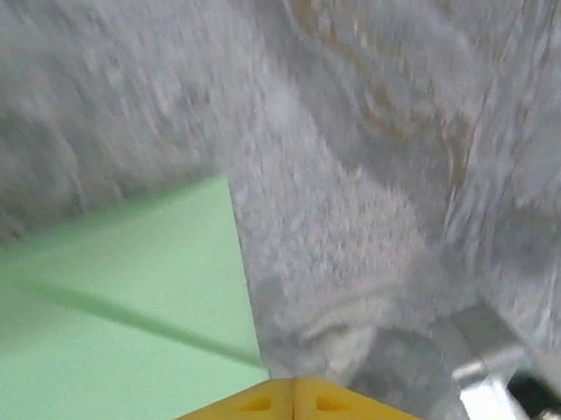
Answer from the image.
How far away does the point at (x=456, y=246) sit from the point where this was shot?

It's 218mm away.

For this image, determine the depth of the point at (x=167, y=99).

Maybe 121mm.

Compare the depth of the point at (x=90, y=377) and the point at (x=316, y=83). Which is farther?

That would be the point at (x=316, y=83).

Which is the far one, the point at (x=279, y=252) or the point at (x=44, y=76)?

The point at (x=279, y=252).

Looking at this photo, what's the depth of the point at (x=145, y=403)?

The depth is 134mm.

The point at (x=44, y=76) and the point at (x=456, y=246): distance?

174mm

